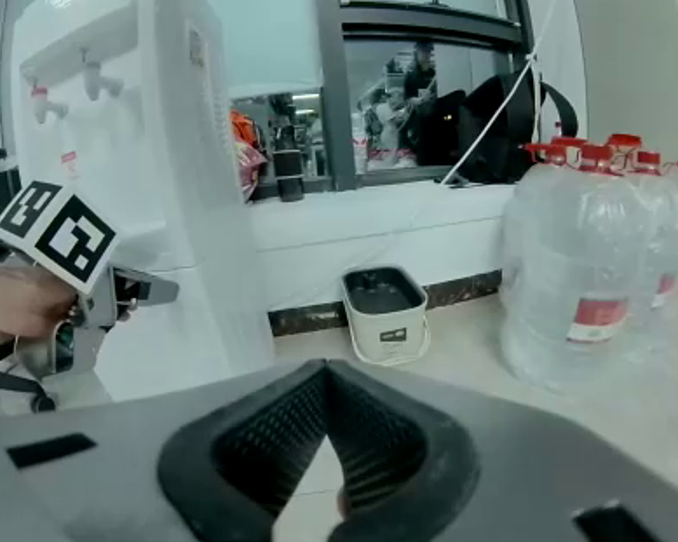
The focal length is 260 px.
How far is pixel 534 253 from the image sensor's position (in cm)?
49.8

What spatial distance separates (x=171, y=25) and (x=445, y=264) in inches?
33.03

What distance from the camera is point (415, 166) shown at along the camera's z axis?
1.04 m

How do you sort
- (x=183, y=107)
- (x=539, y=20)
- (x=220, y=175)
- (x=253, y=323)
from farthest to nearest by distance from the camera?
1. (x=539, y=20)
2. (x=253, y=323)
3. (x=220, y=175)
4. (x=183, y=107)

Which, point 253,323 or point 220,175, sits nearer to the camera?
point 220,175

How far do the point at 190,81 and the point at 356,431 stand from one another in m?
0.43

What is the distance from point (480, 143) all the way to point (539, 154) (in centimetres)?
20.9

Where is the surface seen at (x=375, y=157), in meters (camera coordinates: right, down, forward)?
(0.150, -0.451, 0.997)

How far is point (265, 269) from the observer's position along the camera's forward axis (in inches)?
27.33

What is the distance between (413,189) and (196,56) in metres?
0.71

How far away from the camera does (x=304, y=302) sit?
2.457 ft

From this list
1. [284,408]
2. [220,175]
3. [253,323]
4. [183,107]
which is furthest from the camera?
[253,323]

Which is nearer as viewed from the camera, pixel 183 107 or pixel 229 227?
pixel 183 107

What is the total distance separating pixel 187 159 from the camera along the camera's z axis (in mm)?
296

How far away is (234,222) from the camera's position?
19.15 inches

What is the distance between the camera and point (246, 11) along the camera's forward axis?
0.64 metres

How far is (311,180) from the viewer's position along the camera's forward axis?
0.89 metres

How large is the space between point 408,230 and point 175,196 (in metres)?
0.60

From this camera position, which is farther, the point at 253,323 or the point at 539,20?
the point at 539,20

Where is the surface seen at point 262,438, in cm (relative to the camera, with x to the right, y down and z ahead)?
(-2.4, 5.4, 7.8)

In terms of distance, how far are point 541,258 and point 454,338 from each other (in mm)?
323

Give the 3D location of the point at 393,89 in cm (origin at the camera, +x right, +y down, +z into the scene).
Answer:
(22.6, -72.5, 91.1)

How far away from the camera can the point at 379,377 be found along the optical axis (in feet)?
0.33
